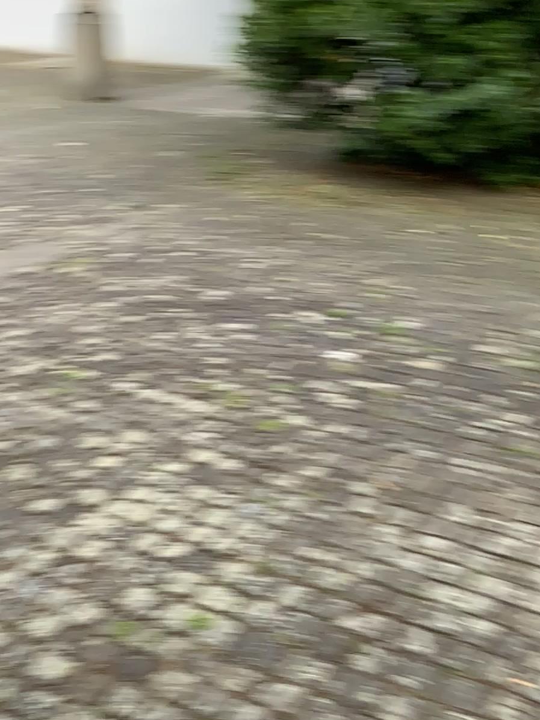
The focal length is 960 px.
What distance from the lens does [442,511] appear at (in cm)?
282

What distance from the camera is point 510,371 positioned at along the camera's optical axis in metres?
3.84

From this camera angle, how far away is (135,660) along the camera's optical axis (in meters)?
2.18

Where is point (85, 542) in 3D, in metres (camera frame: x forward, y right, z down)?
(2.63, -0.51, 0.50)

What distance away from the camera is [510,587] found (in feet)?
8.10

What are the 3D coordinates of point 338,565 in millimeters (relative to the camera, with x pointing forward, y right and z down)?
(2545, 180, 540)

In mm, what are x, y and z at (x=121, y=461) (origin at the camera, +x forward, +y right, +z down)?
(3082, -478, 327)

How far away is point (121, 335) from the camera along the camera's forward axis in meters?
4.15

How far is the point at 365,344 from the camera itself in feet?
13.4

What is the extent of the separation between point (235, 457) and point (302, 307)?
1546 millimetres

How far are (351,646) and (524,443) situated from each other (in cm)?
126

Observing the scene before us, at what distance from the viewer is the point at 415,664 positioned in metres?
2.18

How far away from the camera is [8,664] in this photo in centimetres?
215

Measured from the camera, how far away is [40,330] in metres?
4.17
